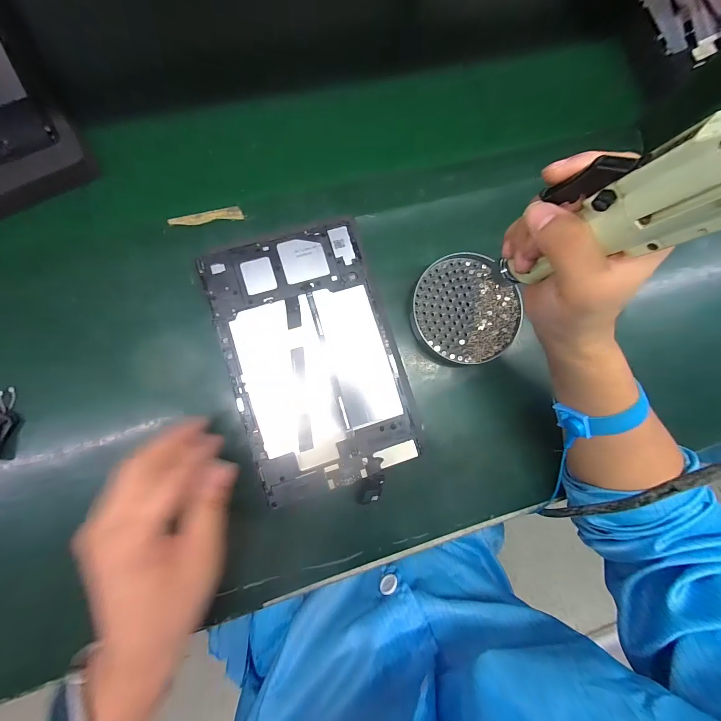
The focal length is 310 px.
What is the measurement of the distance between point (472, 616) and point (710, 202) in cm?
35.7

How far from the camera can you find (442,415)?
13.02 inches

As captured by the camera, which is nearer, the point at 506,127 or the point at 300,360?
the point at 300,360

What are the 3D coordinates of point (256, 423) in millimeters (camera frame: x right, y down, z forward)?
(-95, 57, 284)

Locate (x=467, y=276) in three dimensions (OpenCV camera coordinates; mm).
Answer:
(115, -90, 335)

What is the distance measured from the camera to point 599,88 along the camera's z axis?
0.393m

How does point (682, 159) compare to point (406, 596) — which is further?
point (406, 596)

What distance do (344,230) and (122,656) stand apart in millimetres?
355

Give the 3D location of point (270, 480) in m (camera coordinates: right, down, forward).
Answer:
(-0.081, 0.107, 0.280)

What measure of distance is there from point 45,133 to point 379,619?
1.804ft

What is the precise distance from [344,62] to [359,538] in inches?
34.98

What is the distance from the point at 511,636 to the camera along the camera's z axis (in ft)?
0.936

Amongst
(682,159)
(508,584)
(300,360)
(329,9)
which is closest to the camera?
(682,159)

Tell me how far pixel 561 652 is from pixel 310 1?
100.2cm

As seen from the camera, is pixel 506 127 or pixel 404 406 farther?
pixel 506 127

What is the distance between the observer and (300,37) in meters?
0.633

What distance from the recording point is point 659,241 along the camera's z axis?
0.510 ft

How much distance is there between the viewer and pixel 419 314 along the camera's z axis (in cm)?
32.7

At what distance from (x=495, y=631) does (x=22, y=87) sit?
0.670 metres

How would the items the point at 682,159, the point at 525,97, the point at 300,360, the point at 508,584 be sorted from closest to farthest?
the point at 682,159 < the point at 300,360 < the point at 525,97 < the point at 508,584

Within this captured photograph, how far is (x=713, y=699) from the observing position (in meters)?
0.195

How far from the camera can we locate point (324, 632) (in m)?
0.306

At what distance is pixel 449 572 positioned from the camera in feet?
1.182
